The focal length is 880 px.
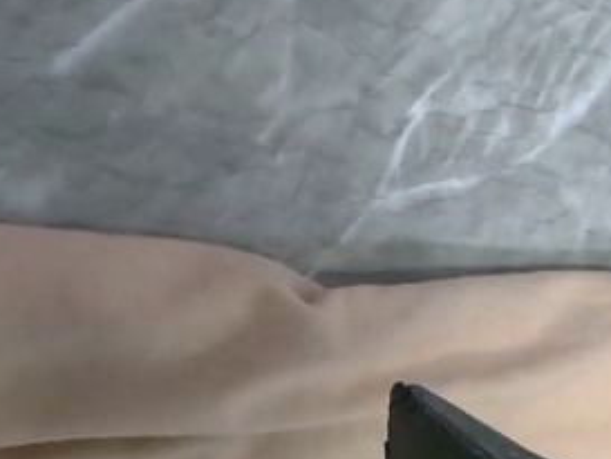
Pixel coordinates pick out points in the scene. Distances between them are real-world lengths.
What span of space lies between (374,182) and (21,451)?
0.103 m

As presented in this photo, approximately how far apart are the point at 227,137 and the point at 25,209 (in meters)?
0.046

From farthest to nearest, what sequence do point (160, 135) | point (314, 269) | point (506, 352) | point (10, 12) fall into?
point (506, 352)
point (314, 269)
point (160, 135)
point (10, 12)

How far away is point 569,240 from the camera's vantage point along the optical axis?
0.813 feet

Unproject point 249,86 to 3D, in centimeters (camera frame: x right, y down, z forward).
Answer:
(-1.2, -3.0, 19.0)

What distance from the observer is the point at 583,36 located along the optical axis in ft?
0.745

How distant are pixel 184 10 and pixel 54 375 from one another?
8.3 centimetres

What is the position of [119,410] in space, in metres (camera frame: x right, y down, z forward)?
(-0.043, 0.042, 0.196)

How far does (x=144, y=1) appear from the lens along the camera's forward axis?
17.4 centimetres

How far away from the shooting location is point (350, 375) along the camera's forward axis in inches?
8.57

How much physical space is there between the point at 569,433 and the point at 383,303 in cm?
7.7

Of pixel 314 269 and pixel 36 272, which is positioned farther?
pixel 314 269

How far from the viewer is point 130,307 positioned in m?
0.192

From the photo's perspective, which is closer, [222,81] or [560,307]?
[222,81]

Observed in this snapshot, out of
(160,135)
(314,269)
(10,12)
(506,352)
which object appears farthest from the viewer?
(506,352)

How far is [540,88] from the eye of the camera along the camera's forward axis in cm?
22.6

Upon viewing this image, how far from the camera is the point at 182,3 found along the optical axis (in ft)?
0.584

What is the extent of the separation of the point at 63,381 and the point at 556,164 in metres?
0.136

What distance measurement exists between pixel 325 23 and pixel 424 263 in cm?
6.7

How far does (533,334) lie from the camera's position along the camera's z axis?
0.829ft

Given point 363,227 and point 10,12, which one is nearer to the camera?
point 10,12

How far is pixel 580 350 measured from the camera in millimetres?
257

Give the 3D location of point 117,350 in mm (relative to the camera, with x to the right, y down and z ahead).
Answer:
(-42, 27, 193)
